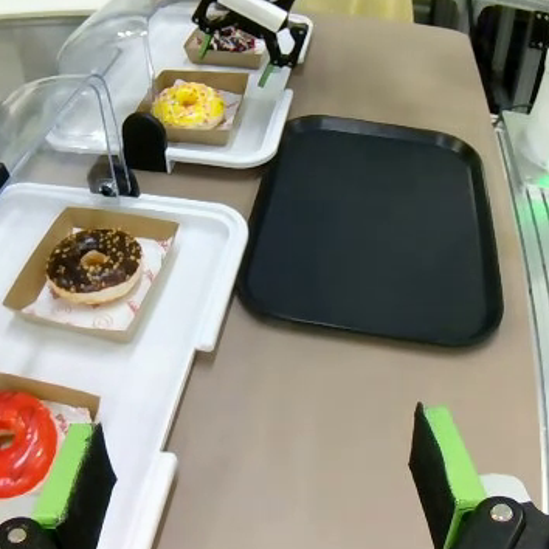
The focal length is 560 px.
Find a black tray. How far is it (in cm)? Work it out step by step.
Position in the image: (374, 242)
Endpoints: (255, 209), (496, 249)
Size in the image = √((496 - 255)² + (249 - 209)²) = 244 px
Physical size ≈ 26.7 cm
Distance = focal length · physical size / size in the image = 560 · 26.7 / 244 = 61.3 cm
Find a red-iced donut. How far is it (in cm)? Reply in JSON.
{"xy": [5, 439], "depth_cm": 40.8}
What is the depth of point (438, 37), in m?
0.94
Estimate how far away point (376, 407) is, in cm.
44.7
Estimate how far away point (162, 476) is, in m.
0.39
